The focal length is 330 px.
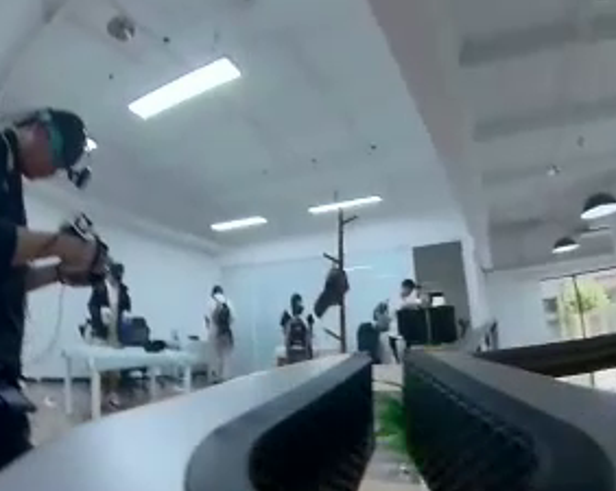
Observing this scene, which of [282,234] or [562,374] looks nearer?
[562,374]

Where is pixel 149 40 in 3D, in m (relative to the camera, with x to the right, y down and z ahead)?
(-1.666, -1.948, 2.871)

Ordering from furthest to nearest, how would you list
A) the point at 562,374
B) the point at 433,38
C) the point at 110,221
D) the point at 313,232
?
1. the point at 313,232
2. the point at 110,221
3. the point at 433,38
4. the point at 562,374

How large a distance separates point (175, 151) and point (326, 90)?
2.73 metres

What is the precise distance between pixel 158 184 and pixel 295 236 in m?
2.77

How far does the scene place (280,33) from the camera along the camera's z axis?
2.79 m

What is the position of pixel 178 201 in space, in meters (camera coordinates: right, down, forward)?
(-2.522, -0.793, 6.379)

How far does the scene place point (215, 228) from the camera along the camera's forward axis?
6.80 m

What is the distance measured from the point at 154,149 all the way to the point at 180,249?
2.31 meters

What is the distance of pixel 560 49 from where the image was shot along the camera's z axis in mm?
2413

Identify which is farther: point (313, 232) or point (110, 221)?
point (313, 232)

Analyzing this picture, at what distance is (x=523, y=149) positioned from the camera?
14.077 ft

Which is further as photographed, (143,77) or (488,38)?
(143,77)

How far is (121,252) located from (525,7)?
6.66 metres

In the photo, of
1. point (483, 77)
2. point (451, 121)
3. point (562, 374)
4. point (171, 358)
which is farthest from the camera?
point (171, 358)

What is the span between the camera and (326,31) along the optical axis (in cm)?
272.0

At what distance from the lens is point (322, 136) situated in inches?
176.31

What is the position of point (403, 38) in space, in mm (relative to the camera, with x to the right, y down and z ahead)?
(345, -814, 1097)

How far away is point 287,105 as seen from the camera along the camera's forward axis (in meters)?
3.88

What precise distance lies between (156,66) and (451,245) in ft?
16.19

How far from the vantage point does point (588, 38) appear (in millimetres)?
2184

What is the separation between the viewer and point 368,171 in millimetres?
5429

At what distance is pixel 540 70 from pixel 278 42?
115.28 inches
